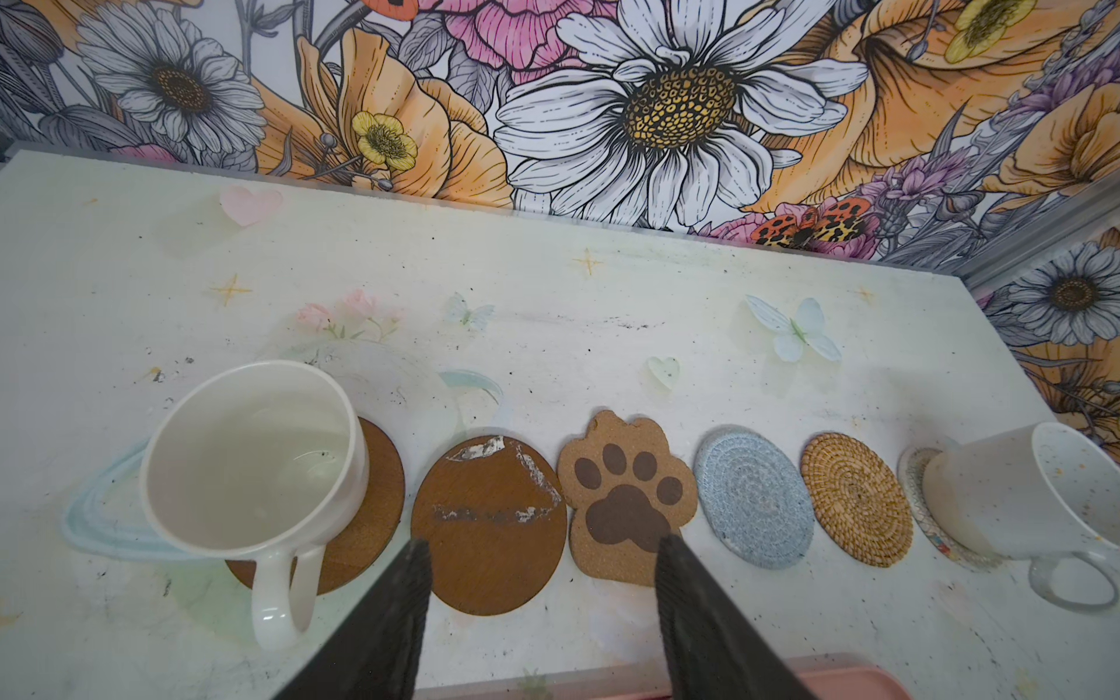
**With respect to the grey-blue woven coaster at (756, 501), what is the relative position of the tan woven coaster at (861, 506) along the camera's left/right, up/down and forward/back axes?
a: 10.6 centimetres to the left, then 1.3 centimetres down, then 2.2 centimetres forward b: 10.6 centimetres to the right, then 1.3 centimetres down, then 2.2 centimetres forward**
b

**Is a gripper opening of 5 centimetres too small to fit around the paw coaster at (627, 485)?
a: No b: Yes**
b

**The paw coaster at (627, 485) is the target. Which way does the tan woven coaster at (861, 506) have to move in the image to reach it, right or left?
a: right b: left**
b

